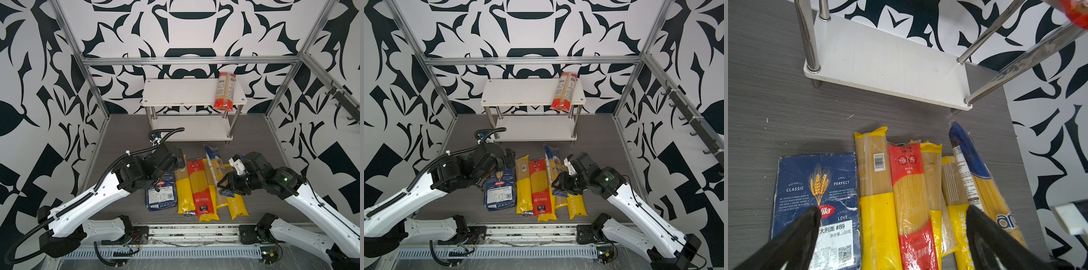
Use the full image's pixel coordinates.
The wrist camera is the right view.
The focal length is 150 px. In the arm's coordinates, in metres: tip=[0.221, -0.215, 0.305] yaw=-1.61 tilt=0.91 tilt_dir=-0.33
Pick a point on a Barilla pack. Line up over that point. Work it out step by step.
Barilla pack: at (814, 185)
Going straight down, the gripper lands at: (848, 202)
Offset right in the image ≈ -0.064 m
Offset up in the image ≈ 0.029 m
Image right, in the arm's axes = (cos(yaw), sin(yaw)) = (cos(-1.61), sin(-1.61)) = (-0.039, -0.999)
Image up, in the arm's axes = (-sin(yaw), cos(yaw)) = (0.999, -0.039)
Move = offset right · image right + offset up · image up = -0.064 · (-0.039, -0.999) + 0.029 · (0.999, -0.039) = (0.031, 0.063) m
New position = tip + move = (0.221, -0.215) + (0.031, 0.063) = (0.252, -0.152) m
Length of the move = √(0.031² + 0.063²) = 0.070 m
Lined up before the move (within 0.02 m)? 0.070 ≥ 0.02, so no
